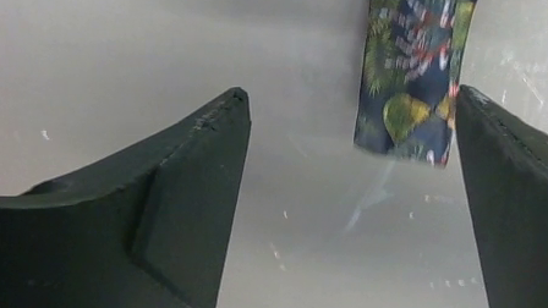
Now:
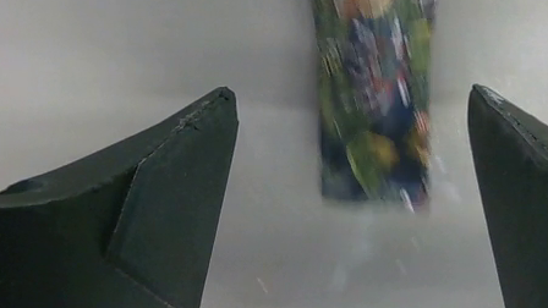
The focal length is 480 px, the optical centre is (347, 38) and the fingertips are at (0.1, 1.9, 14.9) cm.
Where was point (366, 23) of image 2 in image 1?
out of view
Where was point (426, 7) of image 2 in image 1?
out of view
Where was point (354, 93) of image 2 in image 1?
[397, 57]
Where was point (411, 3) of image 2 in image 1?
out of view
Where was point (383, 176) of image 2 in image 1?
[413, 136]
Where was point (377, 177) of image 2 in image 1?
[408, 136]
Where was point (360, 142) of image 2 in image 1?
[396, 103]
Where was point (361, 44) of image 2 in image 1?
[410, 14]
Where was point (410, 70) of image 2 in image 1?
[450, 43]
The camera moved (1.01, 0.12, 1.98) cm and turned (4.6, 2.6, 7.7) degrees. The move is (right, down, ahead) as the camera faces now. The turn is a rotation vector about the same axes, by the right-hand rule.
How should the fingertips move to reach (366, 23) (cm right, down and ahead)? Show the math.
Same point in image 1: out of view, so can't triangulate
Estimated depth ≈ 14.8 cm
Right of the camera = (x − centre x) × depth / focal length = (366 − 347) × 14.8 / 480 = 0.6 cm
Down from the camera = (y − centre y) × depth / focal length = (23 − 38) × 14.8 / 480 = -0.5 cm
Offset = (right, down, depth) − fingertips = (0.6, -0.5, 14.8) − (0.1, 1.9, 14.9) = (0.5, -2.4, -0.1) cm
Is that point where the fingertips would close? no
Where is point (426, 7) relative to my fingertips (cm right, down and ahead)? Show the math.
Same point in image 1: out of view, so can't triangulate
Estimated depth ≈ 15.7 cm
Right of the camera = (x − centre x) × depth / focal length = (426 − 347) × 15.7 / 480 = 2.6 cm
Down from the camera = (y − centre y) × depth / focal length = (7 − 38) × 15.7 / 480 = -1.0 cm
Offset = (right, down, depth) − fingertips = (2.6, -1.0, 15.7) − (0.1, 1.9, 14.9) = (2.5, -2.9, 0.8) cm
Is that point where the fingertips would close? no
